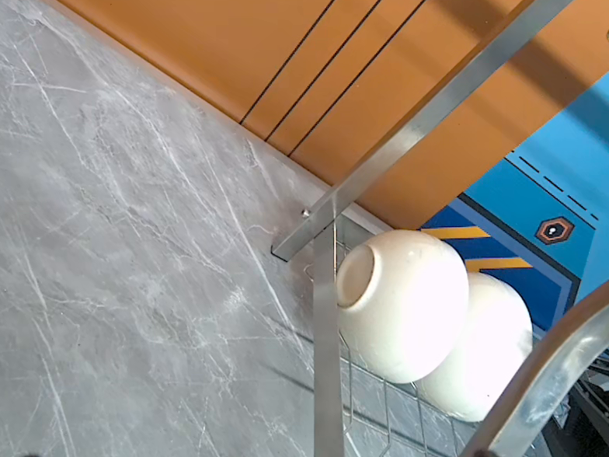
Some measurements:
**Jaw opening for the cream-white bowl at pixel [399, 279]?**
9.1 centimeters.

